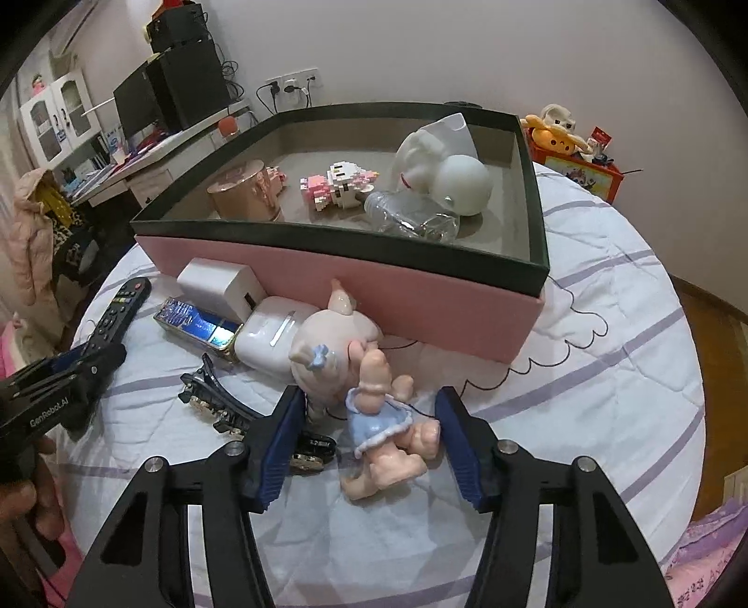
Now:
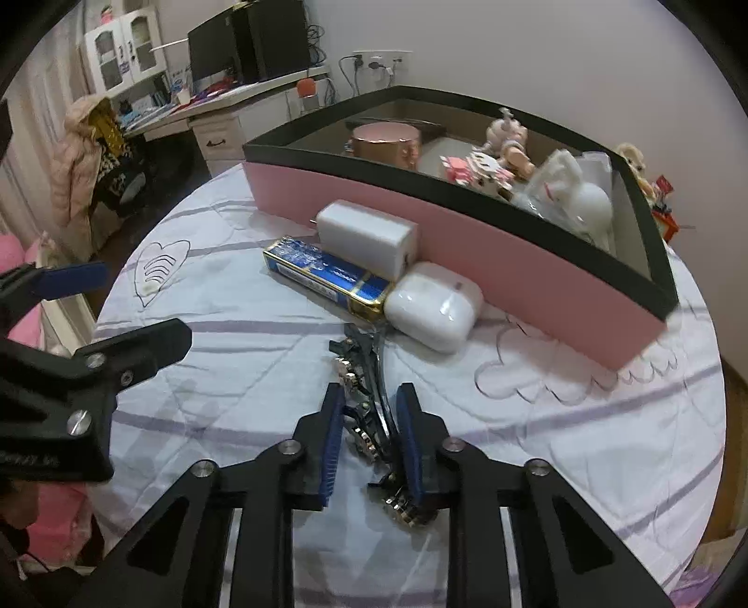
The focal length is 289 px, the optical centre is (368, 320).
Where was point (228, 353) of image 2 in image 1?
[137, 408]
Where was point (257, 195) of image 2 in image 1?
[155, 262]
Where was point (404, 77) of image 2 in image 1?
[320, 94]
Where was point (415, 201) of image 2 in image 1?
[236, 246]
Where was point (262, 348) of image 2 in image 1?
[157, 400]
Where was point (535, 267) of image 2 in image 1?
[352, 277]
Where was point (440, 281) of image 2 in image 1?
[274, 314]
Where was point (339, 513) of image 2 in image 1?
hidden
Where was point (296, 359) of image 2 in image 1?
[178, 406]
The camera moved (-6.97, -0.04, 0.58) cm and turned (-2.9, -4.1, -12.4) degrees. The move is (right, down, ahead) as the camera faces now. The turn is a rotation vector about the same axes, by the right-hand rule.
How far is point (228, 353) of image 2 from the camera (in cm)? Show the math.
In image 1: (137, 408)
Lens distortion: too large to triangulate
Depth ≈ 13.8 cm
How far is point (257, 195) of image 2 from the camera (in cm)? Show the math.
In image 1: (155, 262)
Lens distortion: too large to triangulate
Depth ≈ 20.0 cm
